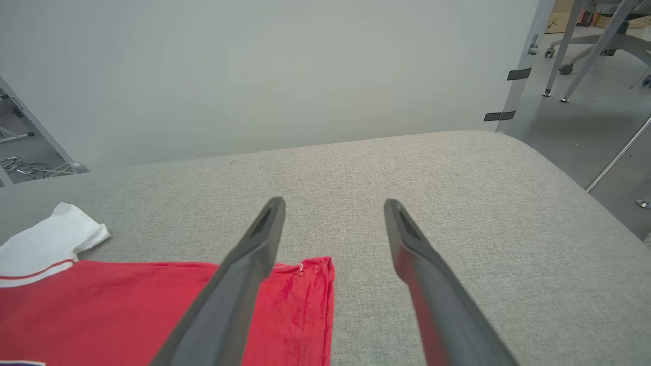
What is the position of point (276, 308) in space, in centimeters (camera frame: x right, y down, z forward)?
(-3.9, 10.2, 20.0)

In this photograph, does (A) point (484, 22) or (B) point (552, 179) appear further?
(A) point (484, 22)

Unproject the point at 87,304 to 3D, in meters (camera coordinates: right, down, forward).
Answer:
(-0.218, 0.113, 0.219)

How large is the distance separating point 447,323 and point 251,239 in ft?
0.198

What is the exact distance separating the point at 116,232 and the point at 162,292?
12.9 centimetres

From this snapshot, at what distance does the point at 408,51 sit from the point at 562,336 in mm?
477

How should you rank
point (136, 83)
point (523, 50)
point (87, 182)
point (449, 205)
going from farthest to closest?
point (136, 83) > point (523, 50) > point (87, 182) > point (449, 205)

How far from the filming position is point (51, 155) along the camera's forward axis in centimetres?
140.6

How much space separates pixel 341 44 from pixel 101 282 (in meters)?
0.499

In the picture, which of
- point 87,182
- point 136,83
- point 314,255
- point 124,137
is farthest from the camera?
point 124,137

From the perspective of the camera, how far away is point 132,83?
21.70 inches

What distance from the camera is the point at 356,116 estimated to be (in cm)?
57.7

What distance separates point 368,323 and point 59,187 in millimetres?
527

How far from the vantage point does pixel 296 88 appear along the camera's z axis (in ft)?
1.772

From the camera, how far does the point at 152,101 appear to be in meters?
0.581

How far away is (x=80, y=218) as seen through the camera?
0.312 m

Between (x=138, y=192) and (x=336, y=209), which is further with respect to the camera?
(x=138, y=192)

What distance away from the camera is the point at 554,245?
225 millimetres

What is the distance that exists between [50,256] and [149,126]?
1.461 ft

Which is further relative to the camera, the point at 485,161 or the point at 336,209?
the point at 485,161

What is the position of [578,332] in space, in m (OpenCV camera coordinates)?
(0.183, 0.109, 0.170)

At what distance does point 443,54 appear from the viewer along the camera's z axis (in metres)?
0.479

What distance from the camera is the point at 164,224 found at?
11.47 inches
